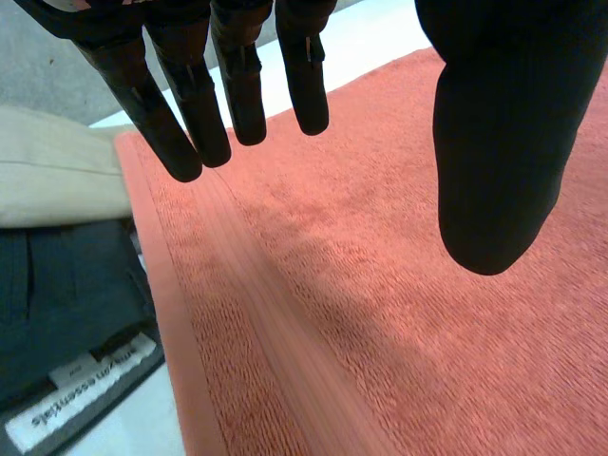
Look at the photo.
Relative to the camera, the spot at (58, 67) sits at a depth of 57 centimeters.
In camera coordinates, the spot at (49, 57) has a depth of 56 centimeters.
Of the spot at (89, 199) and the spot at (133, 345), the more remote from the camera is the spot at (89, 199).
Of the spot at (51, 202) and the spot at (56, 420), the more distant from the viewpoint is the spot at (51, 202).
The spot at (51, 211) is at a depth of 24 centimeters.
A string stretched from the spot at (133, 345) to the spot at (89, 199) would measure 11 centimeters.
